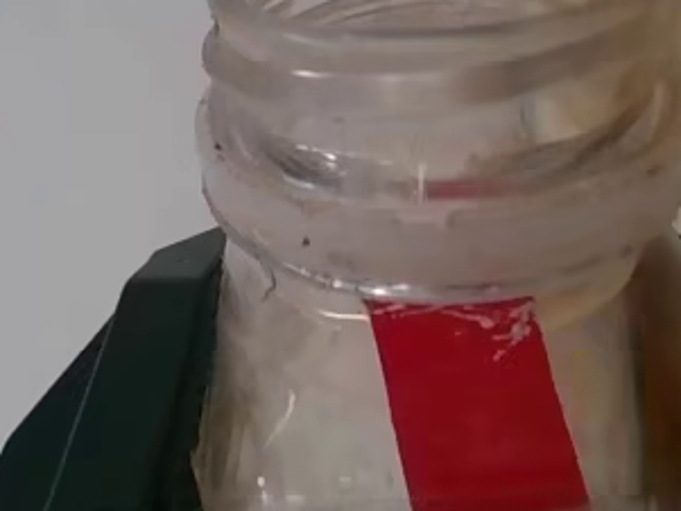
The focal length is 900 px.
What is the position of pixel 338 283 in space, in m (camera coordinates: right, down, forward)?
(0.000, 0.002, 0.070)

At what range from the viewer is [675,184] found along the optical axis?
7.0 cm

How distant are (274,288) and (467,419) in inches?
0.74

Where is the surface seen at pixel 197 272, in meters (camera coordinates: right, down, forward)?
(-0.013, 0.001, 0.080)

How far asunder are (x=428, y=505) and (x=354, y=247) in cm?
1.9

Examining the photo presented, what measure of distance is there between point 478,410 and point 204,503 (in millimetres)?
24

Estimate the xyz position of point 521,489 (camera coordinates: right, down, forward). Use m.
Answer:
(0.013, 0.016, 0.064)

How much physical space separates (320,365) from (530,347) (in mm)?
16

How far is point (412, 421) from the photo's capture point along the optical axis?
0.067m

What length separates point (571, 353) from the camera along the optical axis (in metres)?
0.067

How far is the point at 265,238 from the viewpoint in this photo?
72mm

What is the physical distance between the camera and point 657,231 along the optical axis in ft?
0.232

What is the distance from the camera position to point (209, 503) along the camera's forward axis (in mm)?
73

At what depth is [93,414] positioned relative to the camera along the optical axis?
6.9cm

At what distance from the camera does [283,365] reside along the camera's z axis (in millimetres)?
72

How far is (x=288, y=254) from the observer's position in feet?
0.233

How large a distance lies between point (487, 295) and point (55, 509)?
0.112ft
